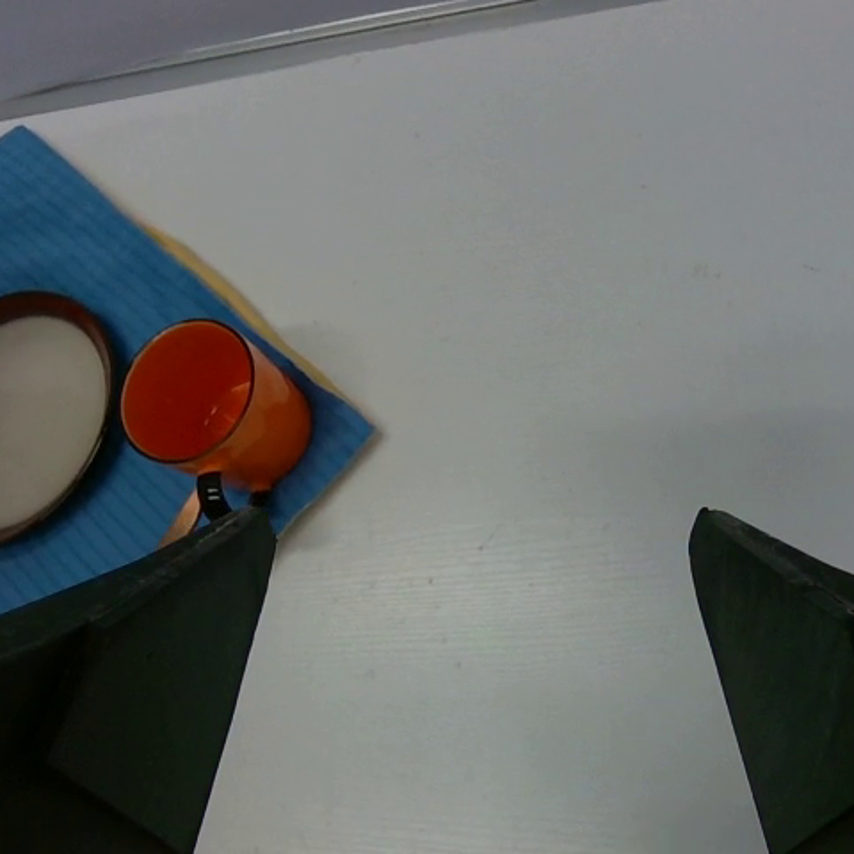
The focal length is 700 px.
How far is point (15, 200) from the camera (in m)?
0.59
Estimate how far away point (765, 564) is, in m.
0.11
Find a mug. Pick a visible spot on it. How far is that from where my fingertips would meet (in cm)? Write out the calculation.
Where the fingertips would meet: at (475, 522), depth ~ 14.9 cm
Mug: at (210, 410), depth ~ 46.6 cm
Ahead = object depth - fingertip depth = 46.6 - 14.9 = 31.7 cm
Right of the fingertips ~ -17.7 cm
Down from the fingertips ~ -3.0 cm
Straight-line distance = sqrt(ahead**2 + right**2 + down**2) = sqrt(31.7**2 + (-17.7)**2 + (-3.0)**2) = 36.4 cm
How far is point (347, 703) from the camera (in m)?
0.40
